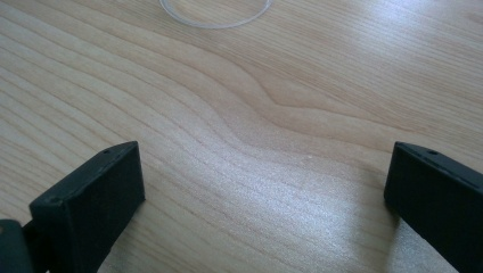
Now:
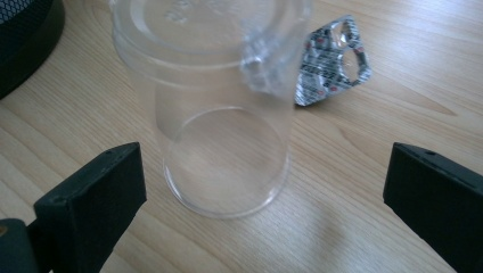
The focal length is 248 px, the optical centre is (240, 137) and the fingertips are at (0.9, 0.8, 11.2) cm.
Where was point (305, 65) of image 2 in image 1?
out of view
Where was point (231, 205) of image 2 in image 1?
[223, 20]
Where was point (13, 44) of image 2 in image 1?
out of view
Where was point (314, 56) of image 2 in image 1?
out of view
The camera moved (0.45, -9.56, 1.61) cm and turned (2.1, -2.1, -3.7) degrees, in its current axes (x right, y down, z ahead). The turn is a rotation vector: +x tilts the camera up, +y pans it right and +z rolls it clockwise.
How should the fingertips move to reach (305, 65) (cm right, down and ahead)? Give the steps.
Same point in image 1: out of view, so can't triangulate
Depth by eye ≈ 16.5 cm
Right of the camera = (x - centre x) * depth / focal length = (305 - 240) * 16.5 / 248 = 4.3 cm
Down from the camera = (y - centre y) * depth / focal length = (65 - 137) * 16.5 / 248 = -4.8 cm
From the fingertips = (right, down, depth) - fingertips = (4.3, -4.8, 16.5) - (0.9, 0.8, 11.2) = (3.4, -5.6, 5.3) cm
Between the fingers? no
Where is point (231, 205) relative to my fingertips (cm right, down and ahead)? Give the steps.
Same point in image 1: (223, 20)
Lens distortion: small
Corrected for the turn = (223, 20) rotated by (-2.1, 2.1, 3.7) degrees = (239, 31)
Disparity in y = 31 - 205 = -174 px
Pixels from centre = 31 - 137 = -106 px
Depth = (focal length * move down - pixels from centre * move ahead) / disparity = (248 * (-9.56) - (-106) * 1.61) / (-174) = (-2370.88 - (-170.66)) / (-174) = -2200.22 / (-174) = 12.6 cm
Right of the camera = (x - centre x) * depth / focal length = (231 - 240) * 12.6 / 248 = -0.5 cm
Down from the camera = (y - centre y) * depth / focal length = (205 - 137) * 12.6 / 248 = 3.5 cm
From the fingertips = (right, down, depth) - fingertips = (-0.5, 3.5, 12.6) - (0.9, 0.8, 11.2) = (-1.4, 2.7, 1.4) cm
Between the fingers? no
